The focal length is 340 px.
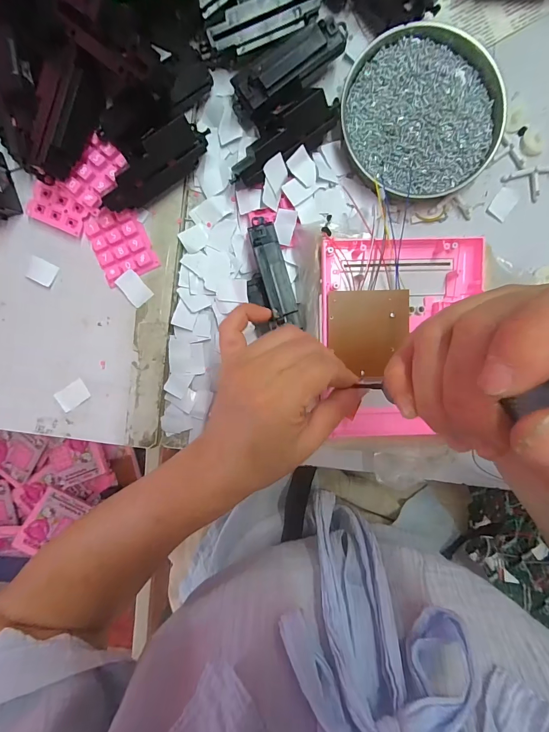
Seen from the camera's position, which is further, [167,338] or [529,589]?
[529,589]

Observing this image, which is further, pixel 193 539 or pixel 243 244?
pixel 193 539

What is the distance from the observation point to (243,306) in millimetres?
247

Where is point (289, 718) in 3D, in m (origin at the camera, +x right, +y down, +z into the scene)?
(0.007, 0.177, 0.173)

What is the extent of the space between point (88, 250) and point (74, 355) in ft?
0.32

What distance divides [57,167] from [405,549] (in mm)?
411

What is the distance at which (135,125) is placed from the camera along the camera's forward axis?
0.28m

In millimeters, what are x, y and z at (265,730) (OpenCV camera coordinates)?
(-4, 177, 167)

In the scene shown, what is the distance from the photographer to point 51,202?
30.0cm

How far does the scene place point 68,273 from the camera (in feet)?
1.02

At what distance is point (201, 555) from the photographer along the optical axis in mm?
378

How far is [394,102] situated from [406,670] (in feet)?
1.34

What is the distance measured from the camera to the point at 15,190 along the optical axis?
0.31 m

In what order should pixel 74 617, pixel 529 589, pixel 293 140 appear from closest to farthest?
pixel 74 617, pixel 293 140, pixel 529 589

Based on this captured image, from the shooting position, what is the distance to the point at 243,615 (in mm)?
225

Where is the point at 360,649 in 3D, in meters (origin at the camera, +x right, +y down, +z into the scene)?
(0.051, 0.169, 0.205)

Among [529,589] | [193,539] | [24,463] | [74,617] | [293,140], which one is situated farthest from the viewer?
[24,463]

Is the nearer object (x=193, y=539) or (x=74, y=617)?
(x=74, y=617)

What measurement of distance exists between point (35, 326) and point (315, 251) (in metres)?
0.26

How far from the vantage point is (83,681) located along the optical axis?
209mm

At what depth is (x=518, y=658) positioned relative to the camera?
0.670 feet

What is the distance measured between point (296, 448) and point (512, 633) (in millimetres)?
179

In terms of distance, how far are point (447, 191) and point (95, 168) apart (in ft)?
0.99
